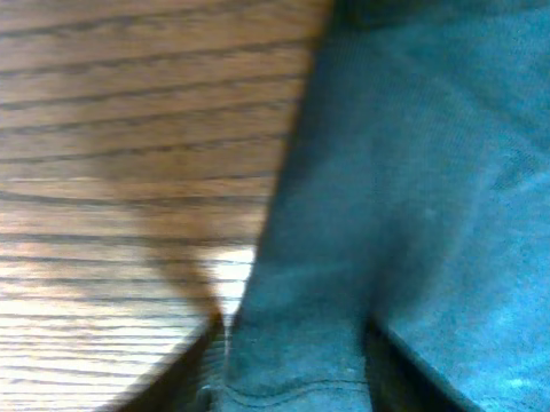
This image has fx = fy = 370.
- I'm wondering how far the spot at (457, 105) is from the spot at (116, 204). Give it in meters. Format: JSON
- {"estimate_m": 0.070}
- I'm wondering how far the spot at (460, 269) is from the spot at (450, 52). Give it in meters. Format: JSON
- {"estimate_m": 0.047}
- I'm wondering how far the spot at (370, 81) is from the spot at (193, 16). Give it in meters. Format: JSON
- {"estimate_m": 0.032}
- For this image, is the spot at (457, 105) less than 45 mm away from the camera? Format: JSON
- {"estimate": false}
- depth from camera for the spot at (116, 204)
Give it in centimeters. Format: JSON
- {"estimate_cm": 8.0}
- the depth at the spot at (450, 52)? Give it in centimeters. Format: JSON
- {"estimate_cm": 6.1}
